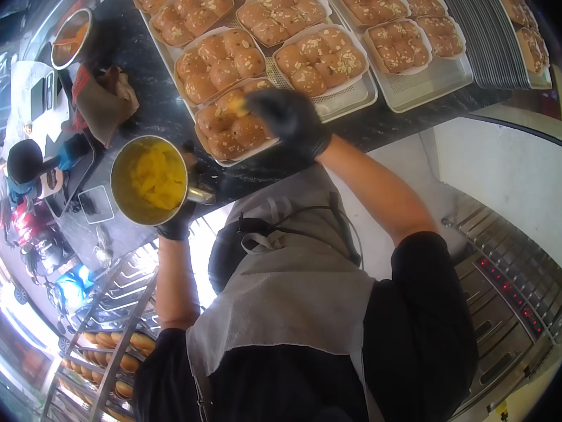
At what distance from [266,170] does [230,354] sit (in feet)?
1.317

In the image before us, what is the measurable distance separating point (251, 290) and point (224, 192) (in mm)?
326

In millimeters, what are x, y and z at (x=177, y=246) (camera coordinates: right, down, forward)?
(-196, 69, 372)

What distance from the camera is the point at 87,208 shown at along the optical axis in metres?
0.481

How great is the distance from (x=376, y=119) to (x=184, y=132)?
1.511 feet

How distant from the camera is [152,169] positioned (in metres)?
0.303

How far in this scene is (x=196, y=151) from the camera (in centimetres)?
46.0

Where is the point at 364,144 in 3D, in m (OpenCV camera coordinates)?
(0.205, -0.160, 0.480)

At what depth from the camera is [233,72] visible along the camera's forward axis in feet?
1.138

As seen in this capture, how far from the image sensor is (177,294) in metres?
0.375

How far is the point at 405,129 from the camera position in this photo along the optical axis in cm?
47.0

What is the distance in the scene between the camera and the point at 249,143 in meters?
0.413

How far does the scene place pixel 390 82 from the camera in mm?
413

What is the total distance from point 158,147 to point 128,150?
0.258ft

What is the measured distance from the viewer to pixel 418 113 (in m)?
0.440

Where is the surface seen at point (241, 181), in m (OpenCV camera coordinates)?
(-0.095, -0.070, 0.507)
